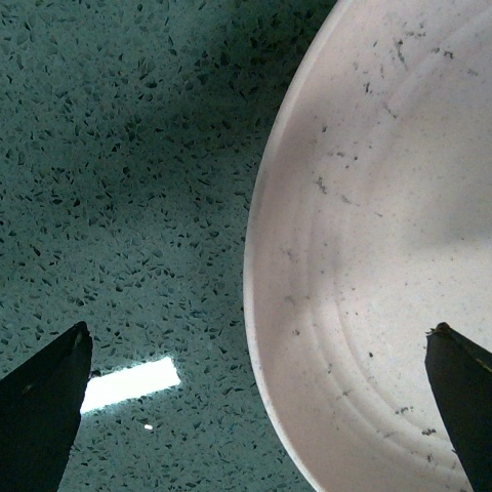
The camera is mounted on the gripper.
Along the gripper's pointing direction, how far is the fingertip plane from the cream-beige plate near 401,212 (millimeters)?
39 mm
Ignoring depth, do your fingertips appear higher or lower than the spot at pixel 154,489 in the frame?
Higher
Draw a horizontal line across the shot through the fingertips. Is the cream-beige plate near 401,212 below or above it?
Above
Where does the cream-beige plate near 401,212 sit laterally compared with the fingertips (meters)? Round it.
Right by 0.05 m
